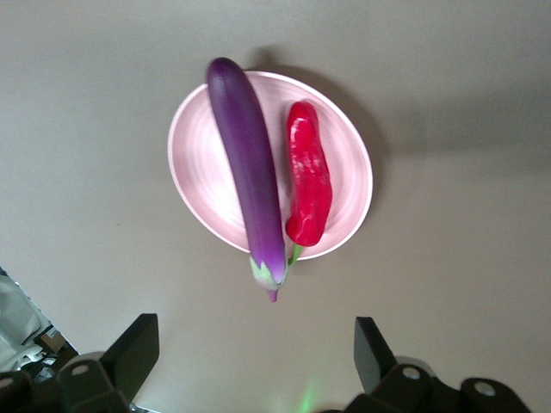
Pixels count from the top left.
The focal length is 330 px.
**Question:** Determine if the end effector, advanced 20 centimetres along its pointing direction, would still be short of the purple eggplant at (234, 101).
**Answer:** Nope.

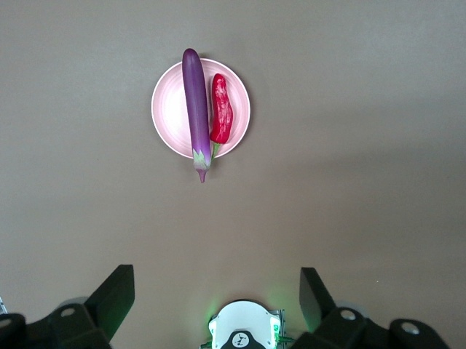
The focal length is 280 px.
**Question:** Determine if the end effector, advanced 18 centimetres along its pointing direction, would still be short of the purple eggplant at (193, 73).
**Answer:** Yep.

